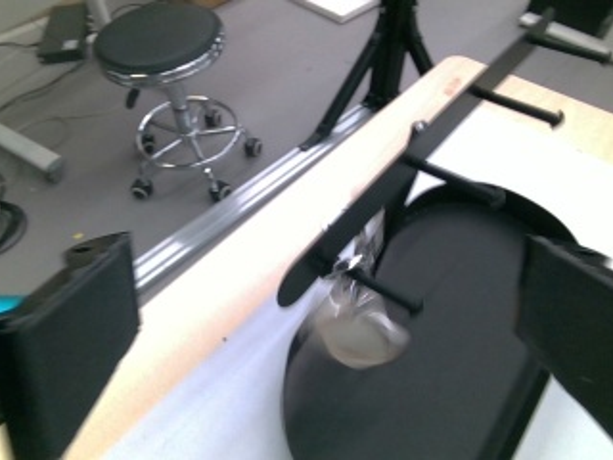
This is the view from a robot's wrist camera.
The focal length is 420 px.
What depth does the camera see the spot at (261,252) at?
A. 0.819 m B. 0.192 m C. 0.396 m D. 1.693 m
C
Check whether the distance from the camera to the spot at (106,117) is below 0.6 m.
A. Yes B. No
B
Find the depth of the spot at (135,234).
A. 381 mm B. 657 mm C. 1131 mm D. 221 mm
C
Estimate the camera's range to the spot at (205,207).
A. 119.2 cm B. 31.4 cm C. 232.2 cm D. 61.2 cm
A
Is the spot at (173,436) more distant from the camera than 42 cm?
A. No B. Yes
A
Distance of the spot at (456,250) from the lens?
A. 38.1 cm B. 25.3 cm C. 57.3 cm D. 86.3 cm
A
